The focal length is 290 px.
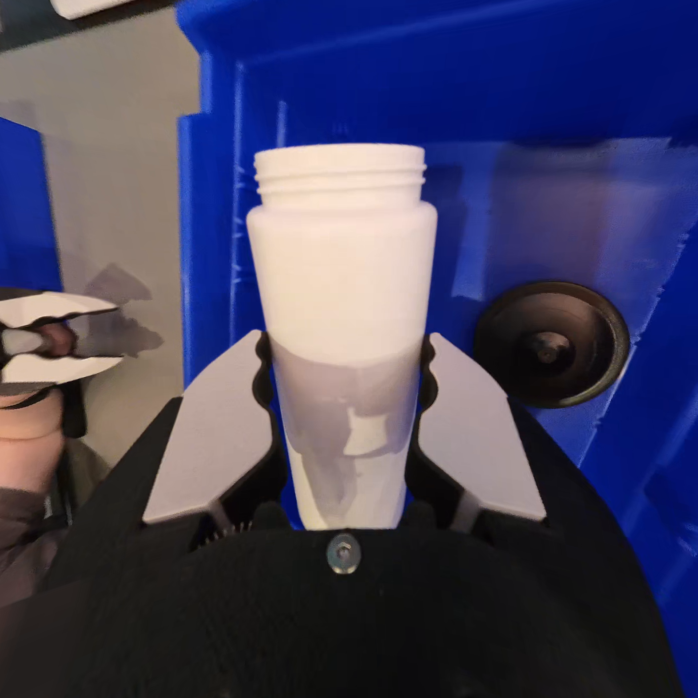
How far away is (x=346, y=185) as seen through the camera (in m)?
0.08

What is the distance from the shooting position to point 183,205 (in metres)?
0.13

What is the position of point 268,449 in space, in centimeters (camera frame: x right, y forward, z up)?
(-2.0, 7.3, -2.5)

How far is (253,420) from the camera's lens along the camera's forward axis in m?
0.08

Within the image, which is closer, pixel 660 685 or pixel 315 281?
pixel 660 685

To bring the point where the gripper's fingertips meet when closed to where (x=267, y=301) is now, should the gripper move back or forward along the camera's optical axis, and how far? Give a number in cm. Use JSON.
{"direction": "back", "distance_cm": 3.9}

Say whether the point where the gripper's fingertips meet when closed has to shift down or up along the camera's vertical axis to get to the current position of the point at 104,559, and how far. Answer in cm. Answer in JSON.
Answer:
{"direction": "down", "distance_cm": 4.4}

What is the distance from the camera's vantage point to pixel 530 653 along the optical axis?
40mm

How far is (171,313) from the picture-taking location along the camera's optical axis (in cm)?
32.5

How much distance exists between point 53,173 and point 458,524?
0.59 metres

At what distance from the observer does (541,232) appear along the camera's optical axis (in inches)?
5.98

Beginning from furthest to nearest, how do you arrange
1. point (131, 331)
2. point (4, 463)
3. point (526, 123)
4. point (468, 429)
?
1. point (4, 463)
2. point (131, 331)
3. point (526, 123)
4. point (468, 429)

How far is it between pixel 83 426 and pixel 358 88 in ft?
2.14

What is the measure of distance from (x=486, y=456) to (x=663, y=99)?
0.473 feet

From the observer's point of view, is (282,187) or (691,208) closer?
(282,187)

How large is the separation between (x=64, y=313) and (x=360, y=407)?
0.33 m

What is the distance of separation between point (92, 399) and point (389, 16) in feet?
2.01

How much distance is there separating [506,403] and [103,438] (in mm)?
627

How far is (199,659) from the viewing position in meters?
0.04

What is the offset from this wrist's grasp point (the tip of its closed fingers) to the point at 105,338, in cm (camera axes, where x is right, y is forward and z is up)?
(-34.0, 26.5, 0.8)

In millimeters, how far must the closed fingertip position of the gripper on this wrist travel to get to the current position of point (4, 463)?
645

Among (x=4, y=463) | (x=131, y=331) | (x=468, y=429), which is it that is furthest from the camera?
(x=4, y=463)

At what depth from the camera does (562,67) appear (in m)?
0.10

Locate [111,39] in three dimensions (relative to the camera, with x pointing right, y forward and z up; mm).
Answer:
(-228, 280, 296)

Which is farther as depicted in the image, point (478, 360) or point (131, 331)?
point (131, 331)

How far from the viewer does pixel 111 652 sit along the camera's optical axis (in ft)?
0.13

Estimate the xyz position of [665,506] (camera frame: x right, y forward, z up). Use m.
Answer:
(0.111, 0.103, -0.055)
